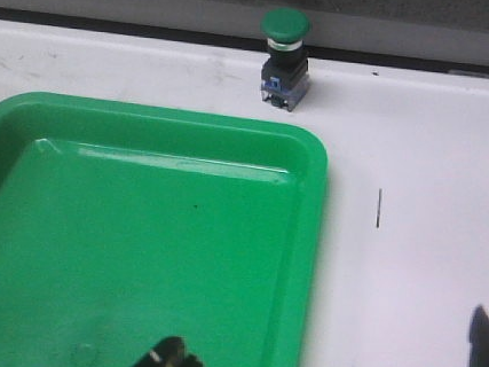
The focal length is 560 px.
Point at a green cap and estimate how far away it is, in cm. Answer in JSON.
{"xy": [284, 25], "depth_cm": 44.0}
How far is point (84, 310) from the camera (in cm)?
36.8
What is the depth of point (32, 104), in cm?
43.4
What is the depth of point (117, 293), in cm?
37.7
